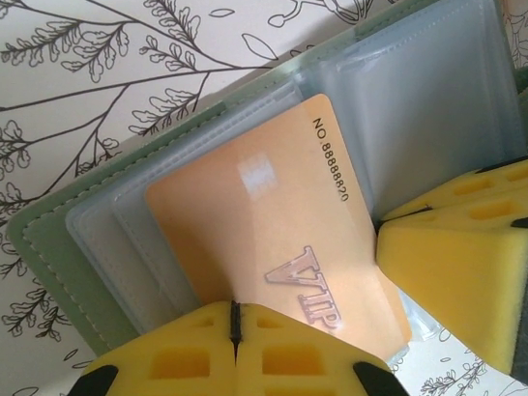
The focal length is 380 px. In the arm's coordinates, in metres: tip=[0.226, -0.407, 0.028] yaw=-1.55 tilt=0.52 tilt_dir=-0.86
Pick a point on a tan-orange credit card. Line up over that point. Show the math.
Tan-orange credit card: pixel (264, 220)
Going straight down, the gripper lands at: (216, 302)
Gap right in the picture ≈ 0.010 m
Gap up in the picture ≈ 0.024 m
Picture right, in the arm's axes = (cos(yaw), sin(yaw)) = (cos(-1.55), sin(-1.55)) = (0.021, -1.000)
Picture up, in the arm's axes = (-sin(yaw), cos(yaw)) = (1.000, 0.021)
Move = gap right × picture right + gap up × picture up = 0.010 × (0.021, -1.000) + 0.024 × (1.000, 0.021) = (0.024, -0.009) m
Goal = tip + move = (0.226, -0.407) + (0.024, -0.009) = (0.250, -0.416) m
Distance to move = √(0.024² + (-0.009)²) = 0.026 m
Lined up before the move (within 0.02 m)? 0.026 ≥ 0.02, so no
